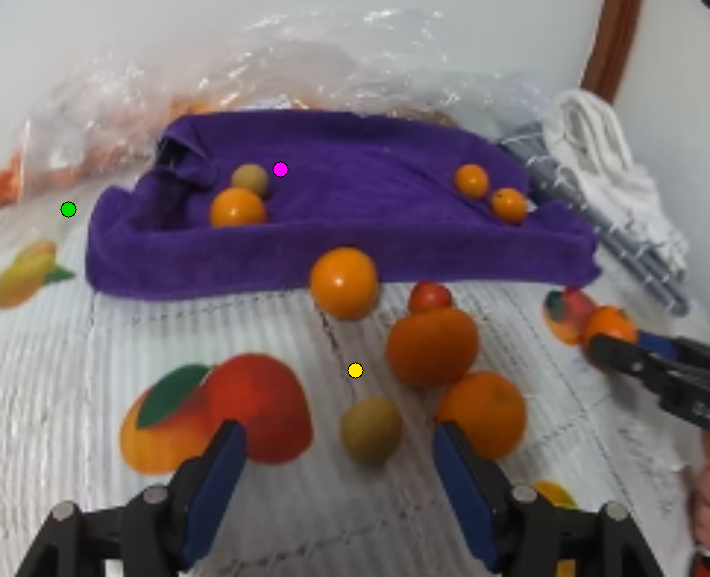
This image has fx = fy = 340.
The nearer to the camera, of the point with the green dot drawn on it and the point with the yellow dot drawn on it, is the point with the yellow dot drawn on it.
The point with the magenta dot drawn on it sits 0.267 m from the camera.
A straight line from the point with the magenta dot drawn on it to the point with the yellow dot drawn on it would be 0.188 m long.
